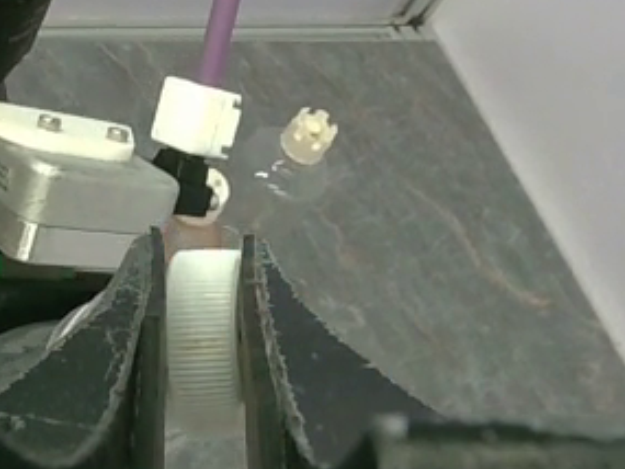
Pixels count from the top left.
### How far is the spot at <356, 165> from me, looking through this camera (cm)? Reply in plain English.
The camera depth at the spot at <356, 165> is 86.7 cm.

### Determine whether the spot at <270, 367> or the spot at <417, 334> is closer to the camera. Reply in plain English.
In the comparison between the spot at <270, 367> and the spot at <417, 334>, the closer to the camera is the spot at <270, 367>.

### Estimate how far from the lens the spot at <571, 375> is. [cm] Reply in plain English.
The spot at <571, 375> lies at roughly 85.0 cm from the camera.

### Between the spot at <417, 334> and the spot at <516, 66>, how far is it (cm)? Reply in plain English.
The segment joining the spot at <516, 66> and the spot at <417, 334> has a length of 36.2 cm.

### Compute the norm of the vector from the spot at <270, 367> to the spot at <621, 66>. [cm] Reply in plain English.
Straight-line distance, the spot at <270, 367> to the spot at <621, 66>: 86.0 cm.

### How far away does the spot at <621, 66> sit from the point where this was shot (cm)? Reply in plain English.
The photo places the spot at <621, 66> at a depth of 87.4 cm.

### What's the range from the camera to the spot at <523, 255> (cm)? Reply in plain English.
The photo places the spot at <523, 255> at a depth of 90.6 cm.

